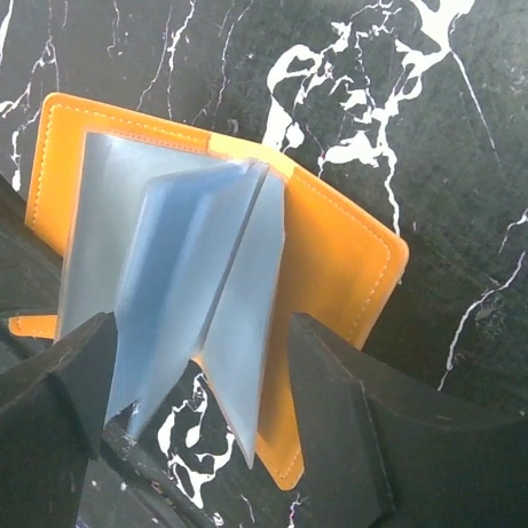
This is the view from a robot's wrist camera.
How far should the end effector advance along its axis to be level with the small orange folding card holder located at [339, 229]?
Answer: 1.0 inches.
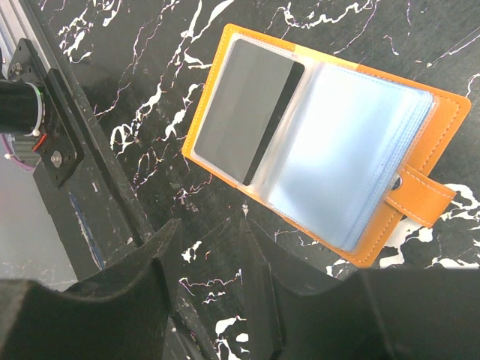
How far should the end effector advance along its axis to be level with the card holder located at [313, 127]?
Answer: 2.6 inches.
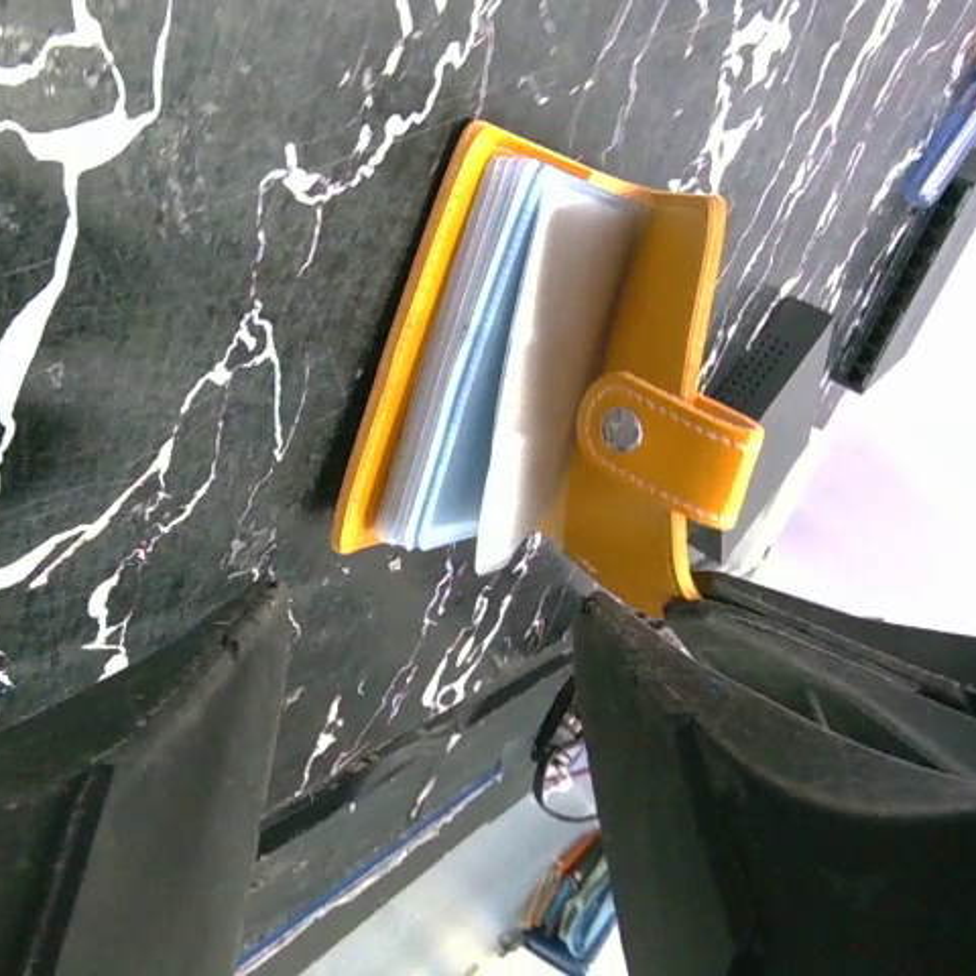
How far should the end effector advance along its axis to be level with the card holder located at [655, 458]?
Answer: 1.8 inches.
